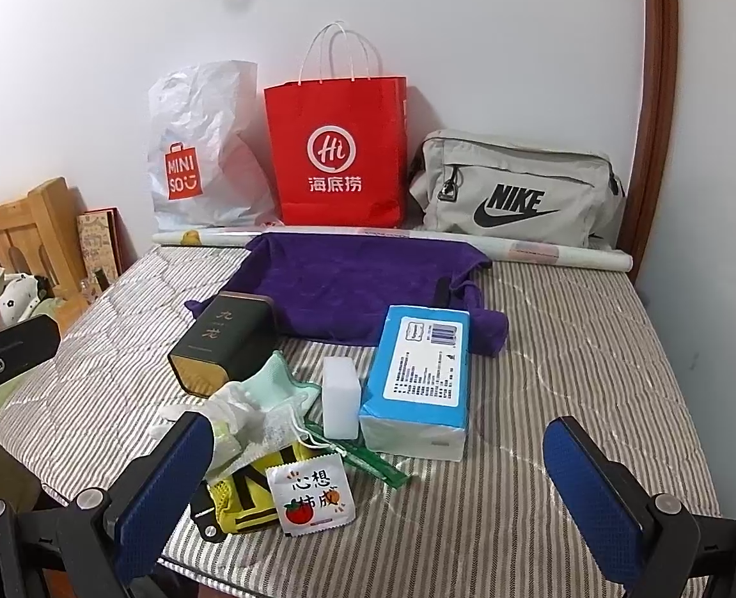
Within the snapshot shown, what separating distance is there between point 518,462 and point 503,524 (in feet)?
0.223

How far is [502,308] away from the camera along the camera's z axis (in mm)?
518

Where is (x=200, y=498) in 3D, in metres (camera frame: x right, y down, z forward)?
(-0.154, 0.180, 0.302)

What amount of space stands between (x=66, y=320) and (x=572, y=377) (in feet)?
3.650

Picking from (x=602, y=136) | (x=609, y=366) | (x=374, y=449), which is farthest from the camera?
(x=602, y=136)

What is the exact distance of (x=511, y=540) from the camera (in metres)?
0.264

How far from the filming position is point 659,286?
62.1 centimetres

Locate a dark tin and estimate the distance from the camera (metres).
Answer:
(223,341), 0.386 metres

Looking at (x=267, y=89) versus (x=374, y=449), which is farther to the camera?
(x=267, y=89)

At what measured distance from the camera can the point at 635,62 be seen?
1.721ft

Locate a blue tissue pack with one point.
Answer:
[424,375]

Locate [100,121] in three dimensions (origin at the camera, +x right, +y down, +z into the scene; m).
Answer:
(-0.682, -0.451, 0.756)

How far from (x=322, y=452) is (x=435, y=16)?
701 millimetres

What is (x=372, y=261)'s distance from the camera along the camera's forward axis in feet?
2.014

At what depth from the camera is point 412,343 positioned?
380 millimetres

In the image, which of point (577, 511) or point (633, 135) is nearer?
point (577, 511)

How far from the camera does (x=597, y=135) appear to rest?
0.632m

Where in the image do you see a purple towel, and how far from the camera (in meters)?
(364,277), 0.582 meters

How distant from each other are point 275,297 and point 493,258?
34.7cm

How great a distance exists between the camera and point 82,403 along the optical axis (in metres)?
0.391
